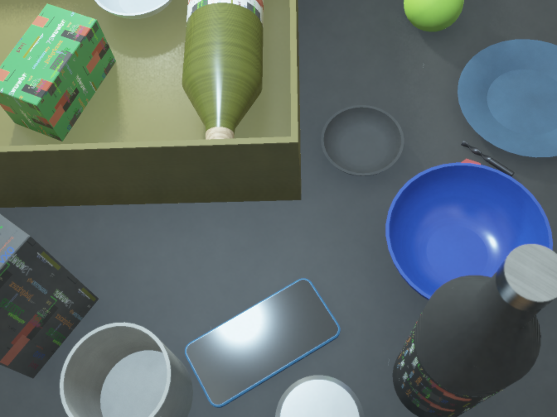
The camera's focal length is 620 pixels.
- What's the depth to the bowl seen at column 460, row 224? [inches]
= 25.3
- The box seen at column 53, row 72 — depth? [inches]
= 26.2
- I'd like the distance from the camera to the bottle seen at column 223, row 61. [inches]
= 25.2
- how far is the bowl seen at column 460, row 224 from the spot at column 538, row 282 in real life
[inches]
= 13.4
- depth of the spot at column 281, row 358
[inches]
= 23.2
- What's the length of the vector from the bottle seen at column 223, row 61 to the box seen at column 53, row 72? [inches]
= 7.3
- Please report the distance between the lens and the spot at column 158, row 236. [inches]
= 26.0
